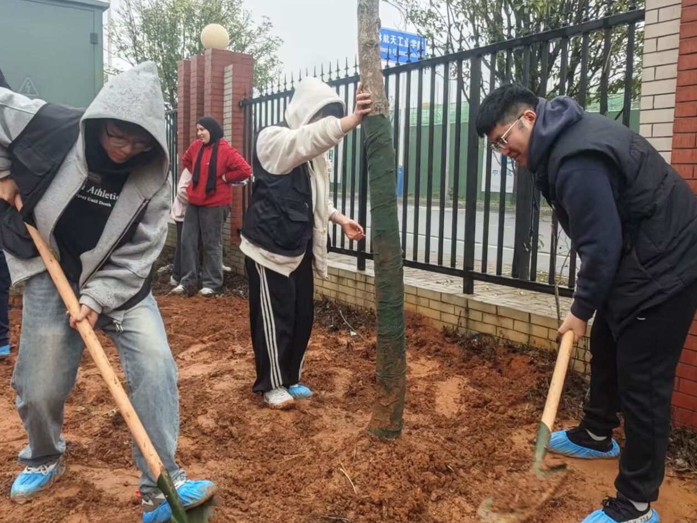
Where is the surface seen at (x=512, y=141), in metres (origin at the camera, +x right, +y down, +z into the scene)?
(0.64, -0.46, 2.40)

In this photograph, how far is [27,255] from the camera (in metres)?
2.43

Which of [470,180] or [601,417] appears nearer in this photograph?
[601,417]

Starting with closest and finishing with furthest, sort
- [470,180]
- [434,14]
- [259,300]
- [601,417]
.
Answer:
[601,417]
[259,300]
[470,180]
[434,14]

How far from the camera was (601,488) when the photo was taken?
2757mm

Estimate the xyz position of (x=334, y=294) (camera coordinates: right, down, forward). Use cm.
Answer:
(-13, 30, 586)

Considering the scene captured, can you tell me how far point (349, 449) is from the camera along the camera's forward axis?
2946 mm

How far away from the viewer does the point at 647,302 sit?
7.30ft

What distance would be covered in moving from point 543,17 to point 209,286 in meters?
5.02

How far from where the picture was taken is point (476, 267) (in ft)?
18.0

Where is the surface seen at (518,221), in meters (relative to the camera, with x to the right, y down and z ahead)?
(1.26, -0.30, 4.63)

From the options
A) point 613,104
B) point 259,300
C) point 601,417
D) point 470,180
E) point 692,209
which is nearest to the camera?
point 692,209

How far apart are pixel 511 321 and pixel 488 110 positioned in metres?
2.09

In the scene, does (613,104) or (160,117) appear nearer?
(160,117)

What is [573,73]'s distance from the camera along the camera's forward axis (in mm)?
5578

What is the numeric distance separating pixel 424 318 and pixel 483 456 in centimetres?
194

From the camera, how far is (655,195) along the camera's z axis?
87.0 inches

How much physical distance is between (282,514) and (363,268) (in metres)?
3.24

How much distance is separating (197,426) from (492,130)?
220 cm

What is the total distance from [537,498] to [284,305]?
1804mm

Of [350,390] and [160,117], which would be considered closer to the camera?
[160,117]

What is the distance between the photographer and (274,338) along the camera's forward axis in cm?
367

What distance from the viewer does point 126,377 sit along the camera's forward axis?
7.80ft
